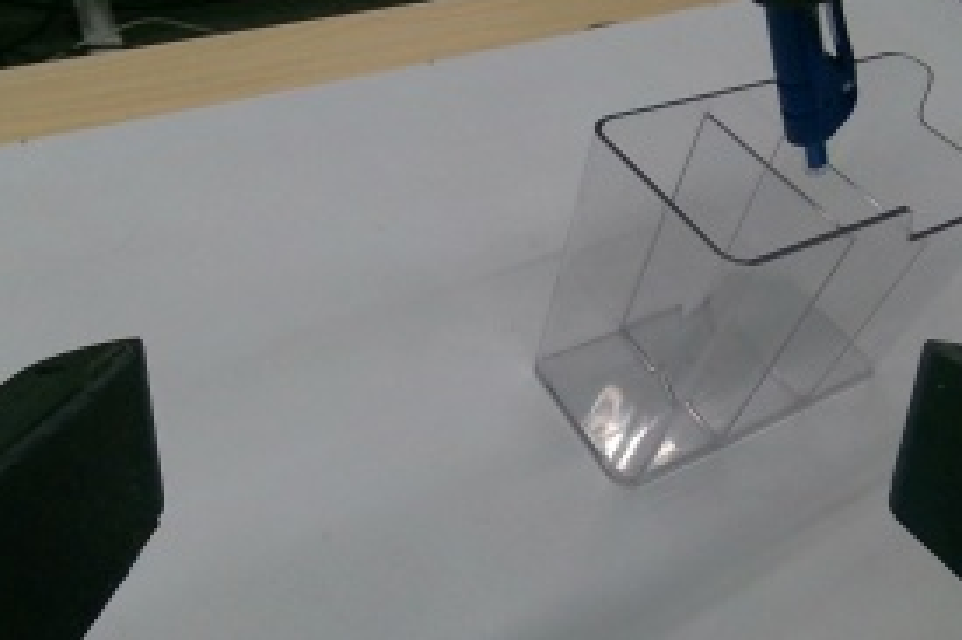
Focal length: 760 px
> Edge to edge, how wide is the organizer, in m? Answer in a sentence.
It measures about 0.147 m.
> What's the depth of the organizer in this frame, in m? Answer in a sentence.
Its depth is about 0.173 m.
